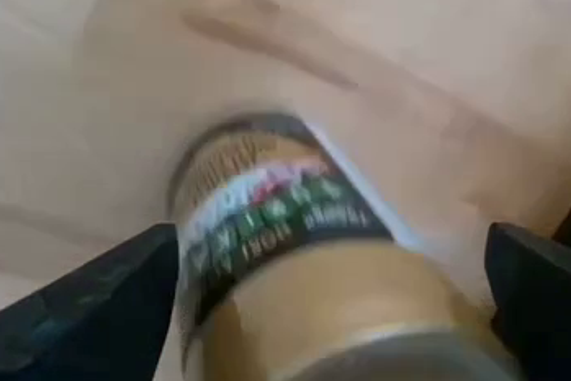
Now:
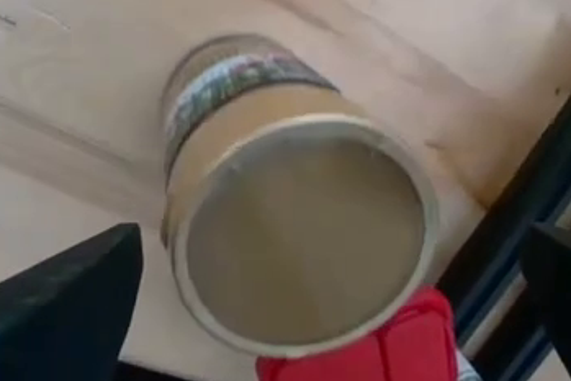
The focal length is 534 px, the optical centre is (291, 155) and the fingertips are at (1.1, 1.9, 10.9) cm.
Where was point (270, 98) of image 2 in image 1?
[308, 286]
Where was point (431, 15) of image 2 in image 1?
[469, 63]
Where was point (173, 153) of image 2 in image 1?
[193, 316]
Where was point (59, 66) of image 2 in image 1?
[43, 156]
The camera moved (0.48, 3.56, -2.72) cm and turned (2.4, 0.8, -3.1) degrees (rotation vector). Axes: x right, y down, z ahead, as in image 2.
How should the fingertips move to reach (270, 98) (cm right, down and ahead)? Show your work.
In image 1: (308, 286)
Lens distortion: small
With the camera's turn undone = (308, 286) rotated by (-2.4, -0.8, 3.1) degrees = (293, 310)
Parallax in y = 310 - 98 = 212 px
Pixels from centre = 310 - 155 = 155 px
Depth = (focal length × move down - pixels from centre × move ahead) / parallax = (534 × 3.56 - 155 × (-2.72)) / 212 = (1901.04 - (-421.6)) / 212 = 2322.64 / 212 = 11.0 cm
Right of the camera = (x - centre x) × depth / focal length = (270 - 291) × 11.0 / 534 = -0.4 cm
Down from the camera = (y - centre y) × depth / focal length = (98 - 155) × 11.0 / 534 = -1.2 cm
From the fingertips = (right, down, depth) - fingertips = (-0.4, -1.2, 11.0) - (1.1, 1.9, 10.9) = (-1.5, -3.1, 0.1) cm
Between the fingers? no
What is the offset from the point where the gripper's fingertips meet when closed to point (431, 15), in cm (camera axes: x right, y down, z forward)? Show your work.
In image 1: (469, 63)
Lens distortion: small
With the camera's turn undone = (469, 63) rotated by (-2.4, -0.8, 3.1) degrees = (464, 96)
Parallax in y = 96 - 15 = 81 px
Pixels from centre = 96 - 155 = -59 px
Depth = (focal length × move down - pixels from centre × move ahead) / parallax = (534 × 3.56 - (-59) × (-2.72)) / 81 = (1901.04 - 160.48) / 81 = 1740.56 / 81 = 21.5 cm
Right of the camera = (x - centre x) × depth / focal length = (431 - 291) × 21.5 / 534 = 5.6 cm
Down from the camera = (y - centre y) × depth / focal length = (15 - 155) × 21.5 / 534 = -5.6 cm
From the fingertips = (right, down, depth) - fingertips = (5.6, -5.6, 21.5) - (1.1, 1.9, 10.9) = (4.5, -7.5, 10.6) cm
Between the fingers? no
